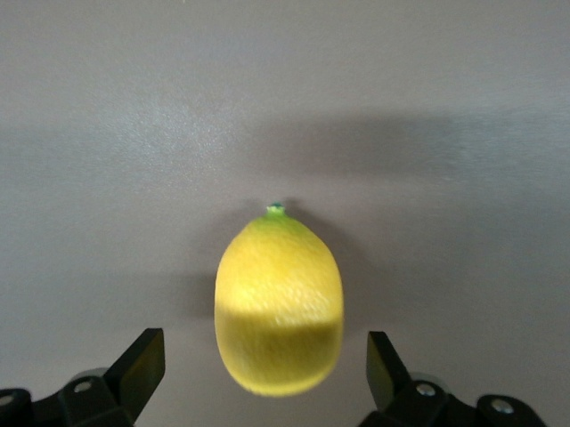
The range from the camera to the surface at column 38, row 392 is 22.0 centimeters.
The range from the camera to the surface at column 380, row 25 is 17.5 centimeters.
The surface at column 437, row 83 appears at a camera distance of 18.0 centimeters.
